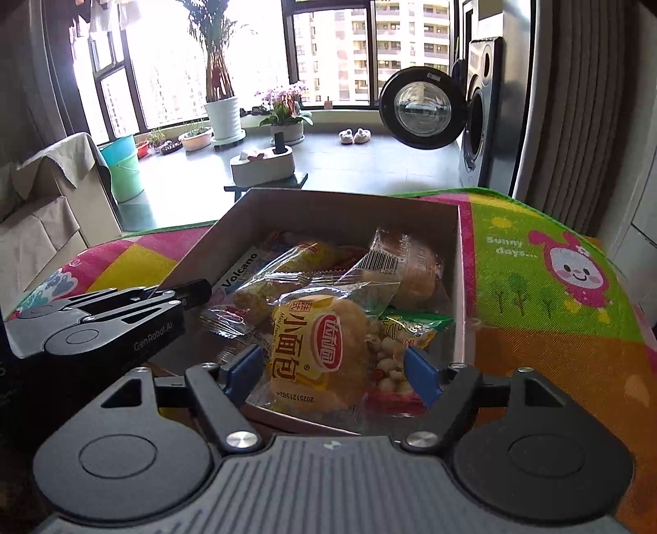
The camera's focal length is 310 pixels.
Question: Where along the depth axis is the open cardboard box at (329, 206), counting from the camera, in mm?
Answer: About 266 mm

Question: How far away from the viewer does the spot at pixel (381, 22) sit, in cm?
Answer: About 172.8 cm

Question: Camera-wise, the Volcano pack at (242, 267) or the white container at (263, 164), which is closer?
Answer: The Volcano pack

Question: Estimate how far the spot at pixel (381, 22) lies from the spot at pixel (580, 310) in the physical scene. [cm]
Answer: About 251.0 cm

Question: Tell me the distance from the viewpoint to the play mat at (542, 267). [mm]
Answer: About 257 mm

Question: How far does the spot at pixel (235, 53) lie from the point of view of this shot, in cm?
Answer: About 207.1 cm

